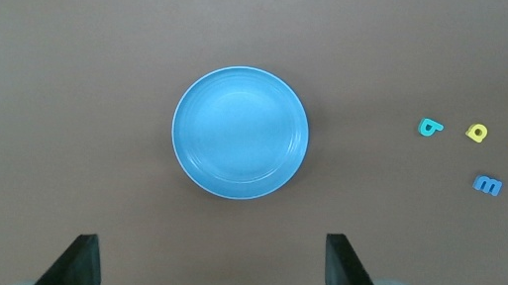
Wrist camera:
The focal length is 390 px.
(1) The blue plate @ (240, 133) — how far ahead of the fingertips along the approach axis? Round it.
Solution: About 41 centimeters along the axis.
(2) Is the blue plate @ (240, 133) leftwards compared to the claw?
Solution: No
